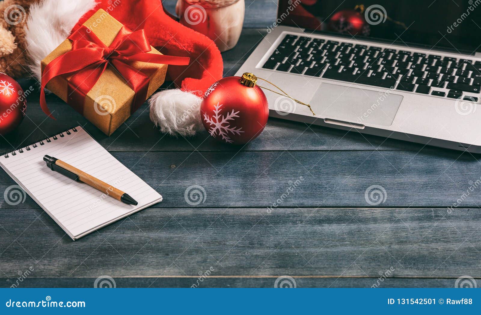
distance camera to the kraft paper gift box near (108,81) (mm) = 840
the red christmas bauble near (234,111) camera range (mm) = 789
straight-line distance the wooden pen barrel near (92,181) to the gift box near (112,77) (mm) = 156
distance camera to the pen (mm) = 769
the wooden pen barrel distance from lens (mm) = 767
3D distance between the pen near (87,179) and the spot at (134,200) (mm) = 66
depth reading for the gift box near (112,77) (mm) = 847
